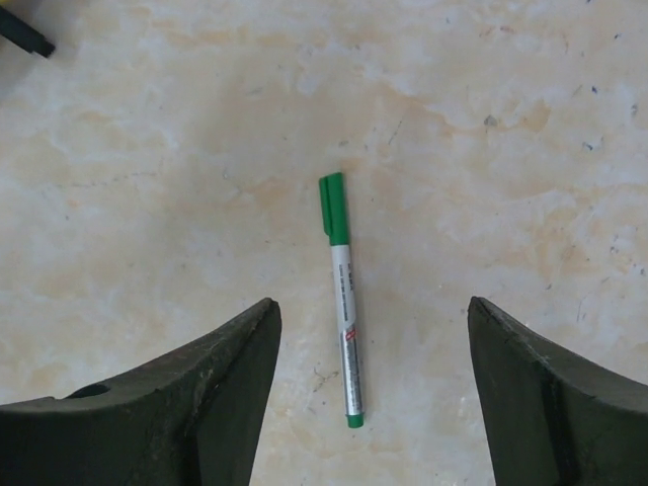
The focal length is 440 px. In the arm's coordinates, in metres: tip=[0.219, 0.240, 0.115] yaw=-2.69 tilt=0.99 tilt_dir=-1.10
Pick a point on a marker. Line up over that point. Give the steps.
Marker: pixel (333, 207)
Spot straight below the gripper: (382, 302)
Error right in the picture ≈ -0.027 m
Error up in the picture ≈ 0.053 m
Picture right, in the arm's axes = (cos(yaw), sin(yaw)) = (cos(-2.69), sin(-2.69)) = (-0.900, -0.436)
Picture up, in the arm's axes = (-sin(yaw), cos(yaw)) = (0.436, -0.900)
Move = error right × picture right + error up × picture up = -0.027 × (-0.900, -0.436) + 0.053 × (0.436, -0.900) = (0.047, -0.036) m
Target = tip + move = (0.219, 0.240) + (0.047, -0.036) = (0.266, 0.204) m
Distance to move = √(0.047² + (-0.036)²) = 0.059 m
Lined up before the move (within 0.02 m)? 0.059 ≥ 0.02, so no
